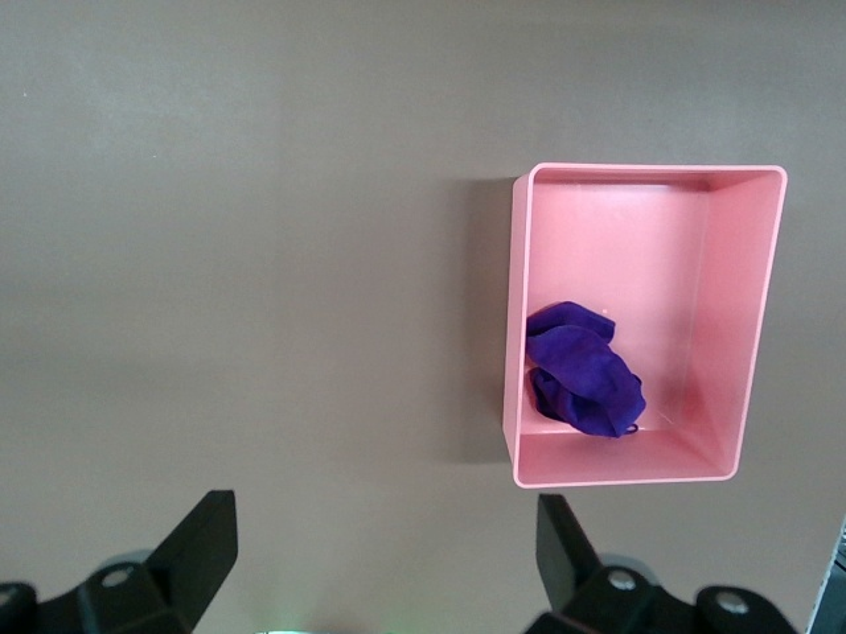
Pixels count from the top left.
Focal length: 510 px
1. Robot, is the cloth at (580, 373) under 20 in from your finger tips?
yes
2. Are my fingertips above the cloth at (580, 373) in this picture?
no
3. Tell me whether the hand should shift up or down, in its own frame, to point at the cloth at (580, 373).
down
